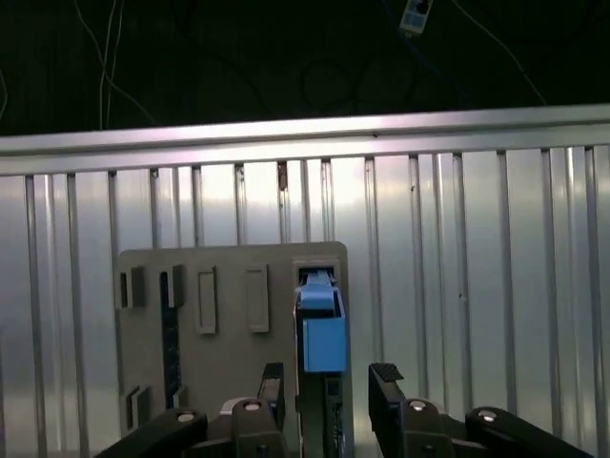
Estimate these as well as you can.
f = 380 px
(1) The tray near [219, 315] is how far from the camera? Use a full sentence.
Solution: Relative to the camera, the tray near [219, 315] sits at a depth of 0.336 metres.
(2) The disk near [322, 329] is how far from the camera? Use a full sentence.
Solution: Relative to the camera, the disk near [322, 329] sits at a depth of 0.185 metres.
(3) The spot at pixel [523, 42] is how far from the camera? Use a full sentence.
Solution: Relative to the camera, the spot at pixel [523, 42] sits at a depth of 1.147 metres.
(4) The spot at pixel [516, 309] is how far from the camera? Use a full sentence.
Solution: Relative to the camera, the spot at pixel [516, 309] sits at a depth of 0.339 metres.
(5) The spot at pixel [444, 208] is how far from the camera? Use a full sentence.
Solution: Relative to the camera, the spot at pixel [444, 208] sits at a depth of 0.341 metres.
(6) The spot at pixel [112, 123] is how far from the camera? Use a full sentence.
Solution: Relative to the camera, the spot at pixel [112, 123] sits at a depth of 1.202 metres.
